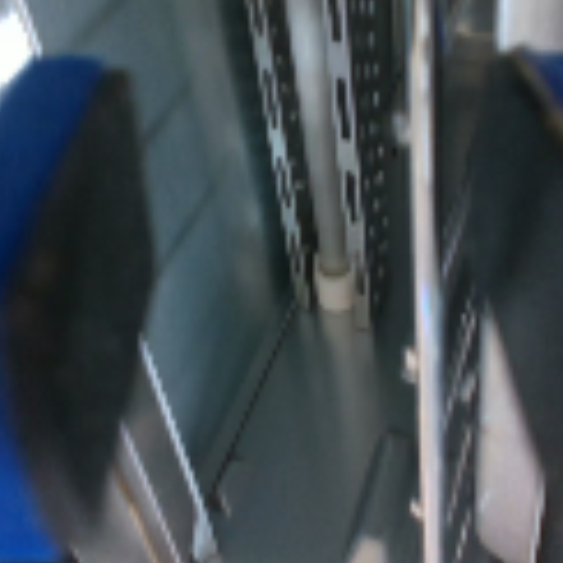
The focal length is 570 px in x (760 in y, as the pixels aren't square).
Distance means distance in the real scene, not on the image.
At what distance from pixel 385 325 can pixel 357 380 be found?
20mm

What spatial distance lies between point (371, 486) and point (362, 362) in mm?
35

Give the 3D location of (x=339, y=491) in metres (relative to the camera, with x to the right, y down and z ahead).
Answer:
(0.017, 0.047, 0.171)

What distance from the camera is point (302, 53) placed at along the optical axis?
168 mm

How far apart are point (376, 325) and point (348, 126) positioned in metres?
0.057

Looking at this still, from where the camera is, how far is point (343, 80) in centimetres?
16.5

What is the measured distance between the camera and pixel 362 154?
17.7 centimetres

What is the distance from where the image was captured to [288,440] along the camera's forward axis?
18.3cm

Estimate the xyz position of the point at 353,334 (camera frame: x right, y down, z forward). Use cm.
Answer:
(2.5, 1.4, 20.1)

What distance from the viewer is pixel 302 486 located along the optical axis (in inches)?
6.82

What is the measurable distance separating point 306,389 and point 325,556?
43 mm

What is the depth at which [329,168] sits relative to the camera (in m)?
0.182

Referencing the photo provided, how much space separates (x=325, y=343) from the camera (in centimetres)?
20.1

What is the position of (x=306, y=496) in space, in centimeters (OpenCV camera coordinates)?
(0.8, 4.8, 17.1)

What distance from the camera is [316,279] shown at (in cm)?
20.6

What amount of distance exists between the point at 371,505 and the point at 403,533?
11 millimetres

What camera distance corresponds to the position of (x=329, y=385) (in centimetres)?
19.1

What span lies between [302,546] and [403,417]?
0.044 m
